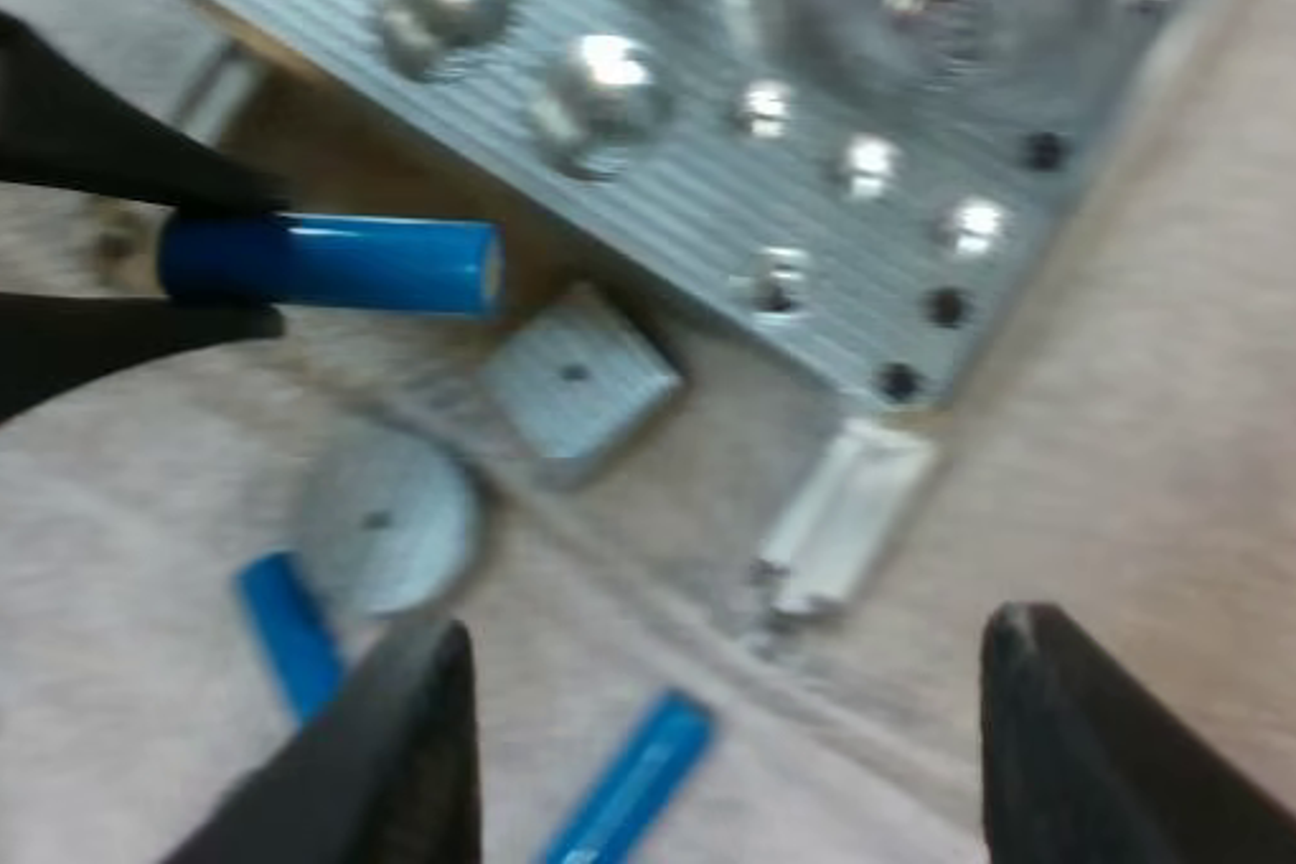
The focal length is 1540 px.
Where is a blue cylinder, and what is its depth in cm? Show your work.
Location: (263, 260)
Edge pixels: (158, 255), (501, 271)
Size in the image = √((501 − 158)² + (271 − 255)²) = 343 px
Actual size ≈ 6.5 cm
Distance from the camera = focal length × actual size ÷ size in the image = 1540 × 6.5 ÷ 343 = 29.2 cm
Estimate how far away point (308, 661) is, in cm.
41.6
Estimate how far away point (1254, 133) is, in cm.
42.6
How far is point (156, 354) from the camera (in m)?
0.273
